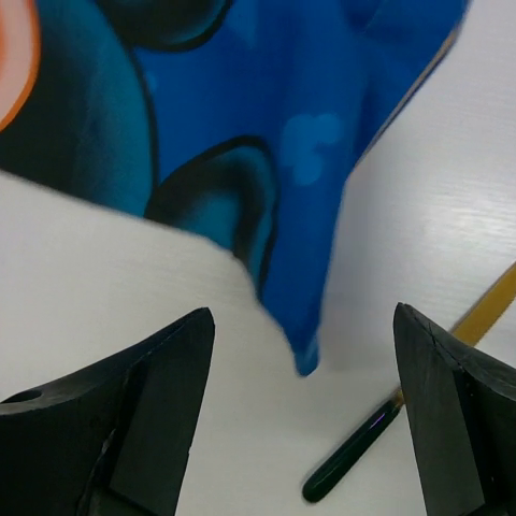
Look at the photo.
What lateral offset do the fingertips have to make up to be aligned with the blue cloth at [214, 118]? 5.8 cm to the left.
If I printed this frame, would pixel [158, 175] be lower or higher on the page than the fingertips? Higher.
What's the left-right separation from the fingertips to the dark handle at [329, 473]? 1.2 cm to the right.
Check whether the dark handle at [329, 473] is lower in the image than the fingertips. Yes.
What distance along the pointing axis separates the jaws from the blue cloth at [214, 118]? 15.5 cm.
